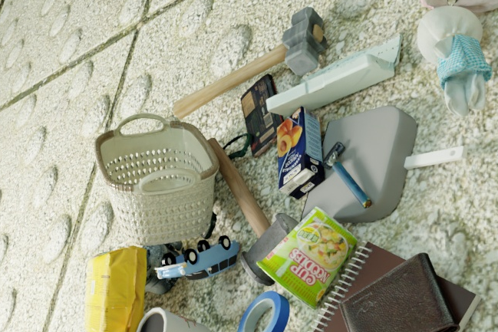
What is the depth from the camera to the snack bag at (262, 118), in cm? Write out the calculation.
Edge pixels: (269, 74), (253, 157)
True span parallel to the image plane ≈ 14.3 cm
Span in pixels = √((269 - 253)² + (157 - 74)²) = 85 px
Focal length ≈ 700 px
Depth = focal length · true span / span in pixels = 700 · 14.3 / 85 = 117.8 cm
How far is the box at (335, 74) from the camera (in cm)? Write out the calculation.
Edge pixels: (267, 109), (399, 53)
True span parallel to the image plane ≈ 21.2 cm
Span in pixels = √((399 - 267)² + (109 - 53)²) = 143 px
Depth = focal length · true span / span in pixels = 700 · 21.2 / 143 = 103.8 cm
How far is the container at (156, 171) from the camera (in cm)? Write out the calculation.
Edge pixels: (154, 114), (154, 245)
True span parallel to the image plane ≈ 21.5 cm
Span in pixels = 245 - 114 = 131 px
Depth = focal length · true span / span in pixels = 700 · 21.5 / 131 = 114.9 cm
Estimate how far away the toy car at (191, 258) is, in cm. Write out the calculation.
Edge pixels: (156, 276), (239, 246)
True span parallel to the image plane ≈ 13.2 cm
Span in pixels = √((239 - 156)² + (276 - 246)²) = 88 px
Depth = focal length · true span / span in pixels = 700 · 13.2 / 88 = 105.0 cm
